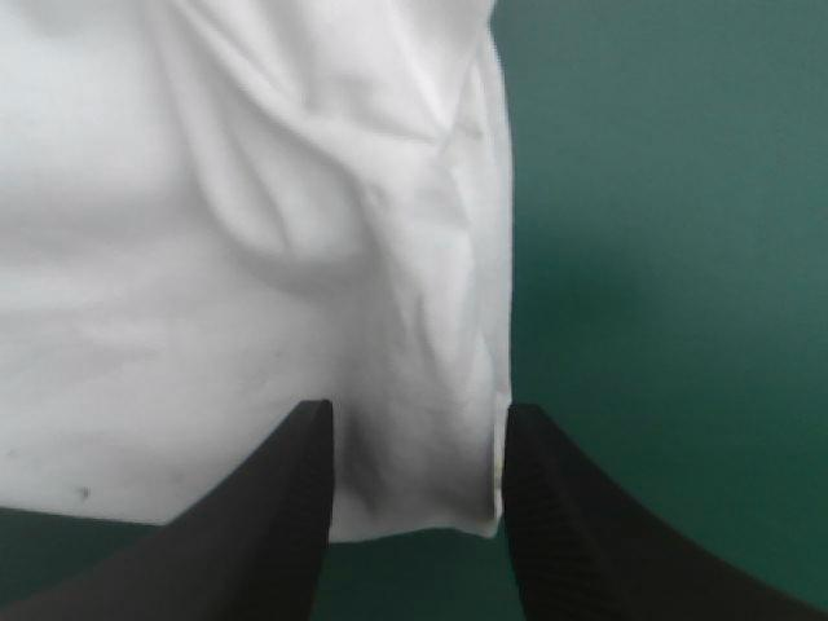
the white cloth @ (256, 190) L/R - left
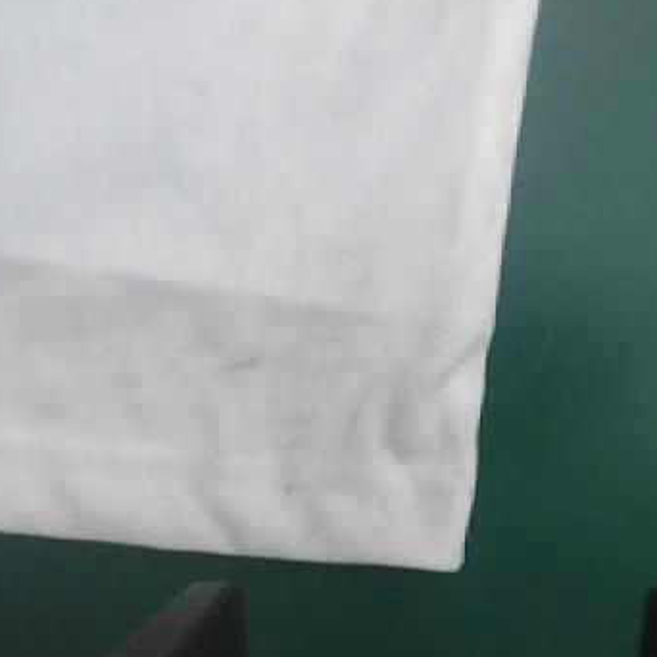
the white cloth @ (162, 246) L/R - left
